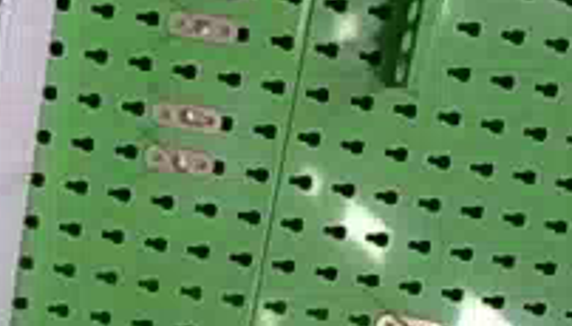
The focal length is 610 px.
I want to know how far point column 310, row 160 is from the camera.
70.1 cm

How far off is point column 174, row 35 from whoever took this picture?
65.7 cm

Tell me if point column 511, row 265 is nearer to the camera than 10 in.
no

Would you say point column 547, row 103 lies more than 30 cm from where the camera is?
yes

